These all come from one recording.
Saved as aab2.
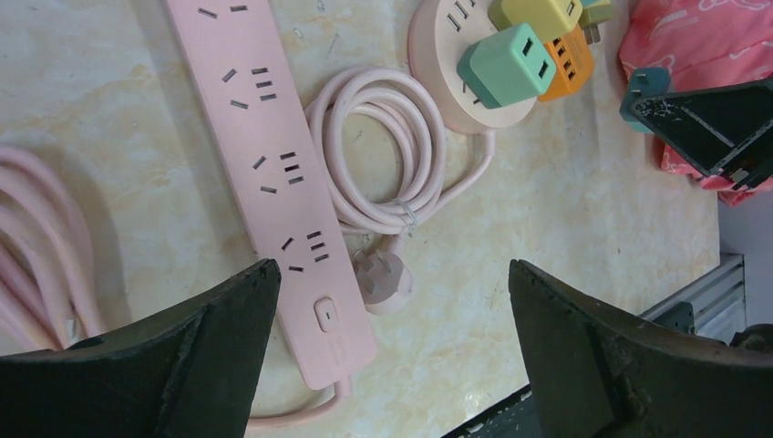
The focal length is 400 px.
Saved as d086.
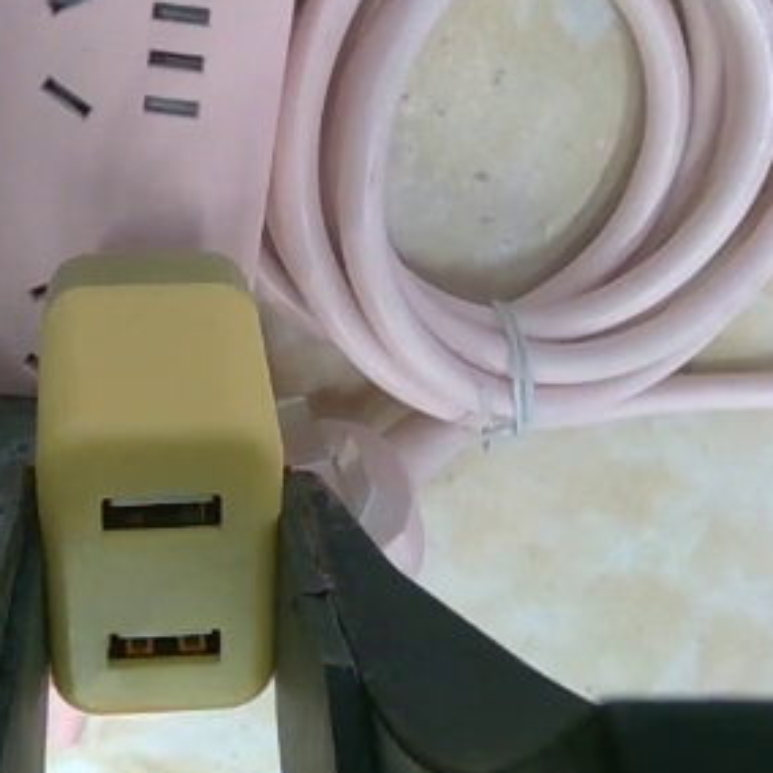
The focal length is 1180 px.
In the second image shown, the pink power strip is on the left.
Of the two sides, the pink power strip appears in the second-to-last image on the left.
